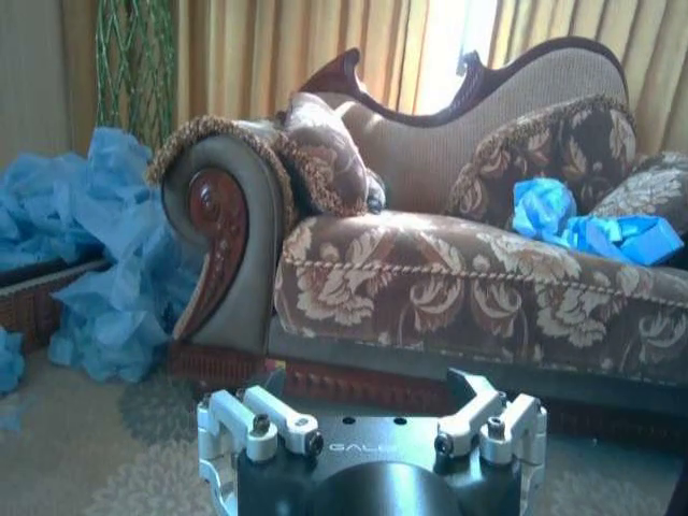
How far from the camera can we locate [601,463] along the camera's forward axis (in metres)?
1.070

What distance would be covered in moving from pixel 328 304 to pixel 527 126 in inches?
45.71

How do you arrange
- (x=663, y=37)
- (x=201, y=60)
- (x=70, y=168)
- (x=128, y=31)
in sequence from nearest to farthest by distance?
(x=70, y=168)
(x=128, y=31)
(x=201, y=60)
(x=663, y=37)

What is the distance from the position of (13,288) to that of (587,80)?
2.388m

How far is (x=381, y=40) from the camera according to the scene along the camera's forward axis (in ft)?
7.347

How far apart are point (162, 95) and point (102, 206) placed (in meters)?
0.856

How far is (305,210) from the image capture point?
99.0 cm

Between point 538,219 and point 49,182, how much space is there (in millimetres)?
1702

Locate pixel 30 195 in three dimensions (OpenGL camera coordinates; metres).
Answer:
(-1.090, 0.169, -1.188)

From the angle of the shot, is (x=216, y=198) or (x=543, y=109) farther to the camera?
(x=543, y=109)

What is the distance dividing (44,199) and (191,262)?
502 mm

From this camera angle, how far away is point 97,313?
1053 millimetres

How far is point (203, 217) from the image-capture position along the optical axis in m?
0.876

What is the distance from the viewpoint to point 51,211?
1130 millimetres

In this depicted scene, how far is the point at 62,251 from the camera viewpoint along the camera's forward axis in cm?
112.7

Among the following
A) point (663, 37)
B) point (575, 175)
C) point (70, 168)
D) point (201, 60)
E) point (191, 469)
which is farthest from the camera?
point (663, 37)

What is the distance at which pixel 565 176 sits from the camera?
1.470 meters

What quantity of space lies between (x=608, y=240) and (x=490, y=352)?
23.32 inches

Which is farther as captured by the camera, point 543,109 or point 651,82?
point 651,82

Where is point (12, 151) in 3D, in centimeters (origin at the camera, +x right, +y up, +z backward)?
(-166.6, 40.8, -172.2)

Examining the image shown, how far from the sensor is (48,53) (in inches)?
72.51

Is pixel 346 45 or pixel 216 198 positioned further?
pixel 346 45

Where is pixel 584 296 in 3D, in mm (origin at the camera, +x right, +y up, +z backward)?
(598, -67, -887)
